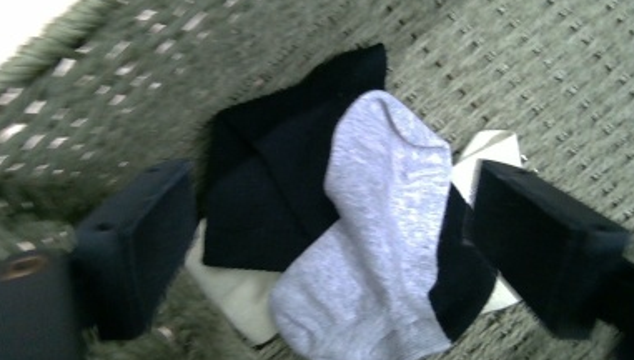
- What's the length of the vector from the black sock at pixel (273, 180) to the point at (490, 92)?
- 13.6 cm
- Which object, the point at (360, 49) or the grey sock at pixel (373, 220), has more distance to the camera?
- the point at (360, 49)
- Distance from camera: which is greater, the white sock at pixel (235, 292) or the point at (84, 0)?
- the white sock at pixel (235, 292)
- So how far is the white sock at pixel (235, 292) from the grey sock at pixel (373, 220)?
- 8.2 cm
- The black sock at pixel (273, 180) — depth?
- 17.3 cm
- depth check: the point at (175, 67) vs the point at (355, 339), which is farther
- the point at (355, 339)
